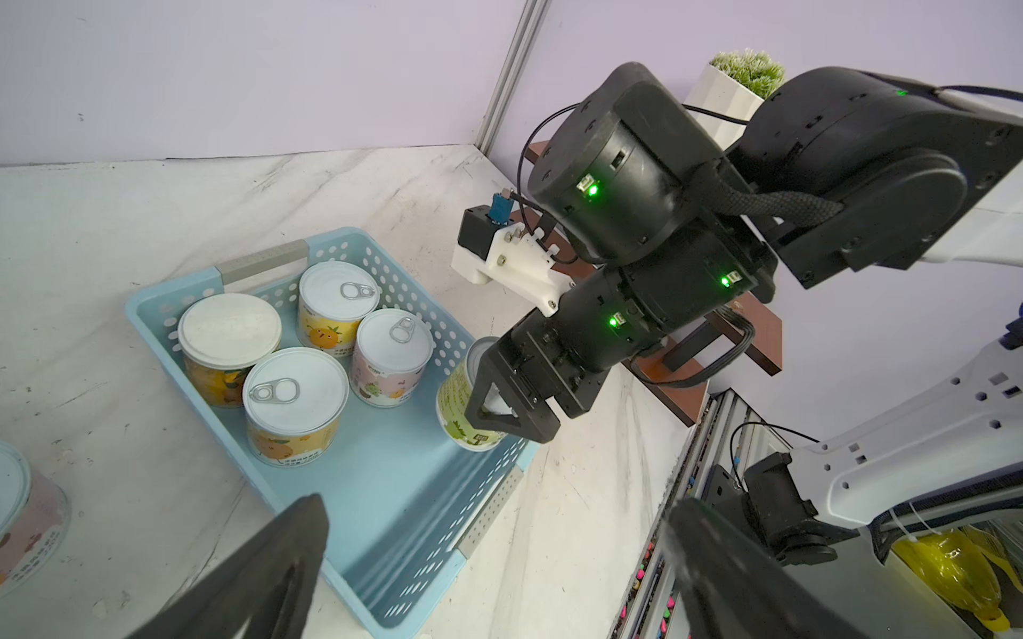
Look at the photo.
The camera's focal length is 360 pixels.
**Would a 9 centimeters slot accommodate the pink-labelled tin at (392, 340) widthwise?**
yes

